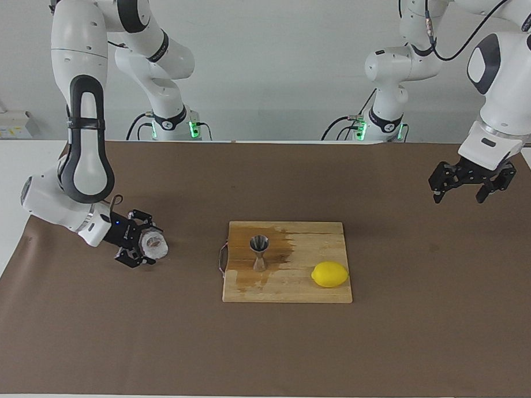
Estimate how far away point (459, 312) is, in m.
0.893
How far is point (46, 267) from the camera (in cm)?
95.1
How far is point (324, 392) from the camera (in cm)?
78.4
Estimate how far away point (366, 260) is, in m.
0.979
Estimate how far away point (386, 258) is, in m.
0.986
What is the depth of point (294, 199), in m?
1.103
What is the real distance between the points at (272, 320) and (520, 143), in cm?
63.3
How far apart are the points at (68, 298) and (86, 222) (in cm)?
23.5
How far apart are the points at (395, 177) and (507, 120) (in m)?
0.596
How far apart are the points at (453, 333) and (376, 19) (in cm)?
130.6
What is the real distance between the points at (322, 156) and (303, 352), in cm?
65.2
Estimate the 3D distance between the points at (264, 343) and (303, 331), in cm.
9.8
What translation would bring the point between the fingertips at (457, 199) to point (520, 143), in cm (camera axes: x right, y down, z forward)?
0.7, -8.8, -18.3
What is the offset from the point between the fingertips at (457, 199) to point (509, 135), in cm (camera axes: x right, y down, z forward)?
-1.7, -9.8, -19.2
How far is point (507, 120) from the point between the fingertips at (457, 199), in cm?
23.7
